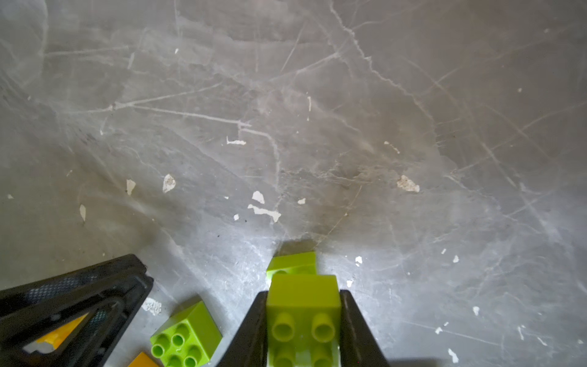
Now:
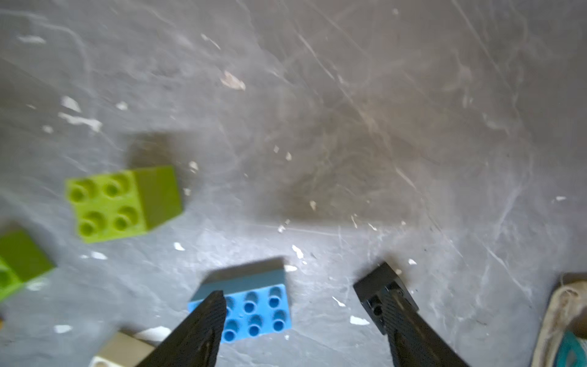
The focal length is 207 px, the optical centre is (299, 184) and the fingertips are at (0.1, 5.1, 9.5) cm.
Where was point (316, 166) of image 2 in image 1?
[484, 271]
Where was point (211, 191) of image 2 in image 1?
[372, 285]
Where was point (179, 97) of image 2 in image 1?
[355, 196]
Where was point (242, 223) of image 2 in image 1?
[398, 319]
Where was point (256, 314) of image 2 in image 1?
out of view
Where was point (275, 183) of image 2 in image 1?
[437, 284]
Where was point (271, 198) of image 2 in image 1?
[432, 298]
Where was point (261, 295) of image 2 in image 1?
out of view
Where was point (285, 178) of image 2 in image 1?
[449, 280]
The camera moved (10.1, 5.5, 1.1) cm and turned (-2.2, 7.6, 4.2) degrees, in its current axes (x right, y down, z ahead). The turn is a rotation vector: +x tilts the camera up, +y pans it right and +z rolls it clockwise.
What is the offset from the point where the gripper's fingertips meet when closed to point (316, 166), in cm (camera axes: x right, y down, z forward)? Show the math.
In image 1: (484, 271)
Lens distortion: small
With the camera's turn undone = (484, 271) rotated by (2.2, -7.6, -4.2) degrees = (442, 242)
Disparity in x = 442 - 316 = 126 px
Pixels from centre = 442 - 299 = 143 px
Depth = (focal length * move right - pixels from centre * move ahead) / disparity = (207 * 10.1 - 143 * 1.1) / 126 = (2090.7 - 157.3) / 126 = 1933.4 / 126 = 15.3 cm
Right of the camera = (x - centre x) * depth / focal length = (316 - 299) * 15.3 / 207 = 1.3 cm
Down from the camera = (y - centre y) * depth / focal length = (166 - 184) * 15.3 / 207 = -1.3 cm
From the fingertips = (right, down, depth) - fingertips = (1.3, -1.3, 15.3) - (0.1, 5.1, 9.5) = (1.2, -6.4, 5.8) cm
Between the fingers? no
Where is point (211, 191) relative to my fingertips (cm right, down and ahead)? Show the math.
In image 1: (372, 285)
Lens distortion: small
With the camera's turn undone = (372, 285) rotated by (2.2, -7.6, -4.2) degrees = (348, 267)
Disparity in x = 348 - 211 = 137 px
Pixels from centre = 348 - 299 = 49 px
Depth = (focal length * move right - pixels from centre * move ahead) / disparity = (207 * 10.1 - 49 * 1.1) / 137 = (2090.7 - 53.9) / 137 = 2036.8 / 137 = 14.9 cm
Right of the camera = (x - centre x) * depth / focal length = (211 - 299) * 14.9 / 207 = -6.3 cm
Down from the camera = (y - centre y) * depth / focal length = (191 - 184) * 14.9 / 207 = 0.5 cm
From the fingertips = (right, down, depth) - fingertips = (-6.3, 0.5, 14.9) - (0.1, 5.1, 9.5) = (-6.4, -4.6, 5.4) cm
Between the fingers? no
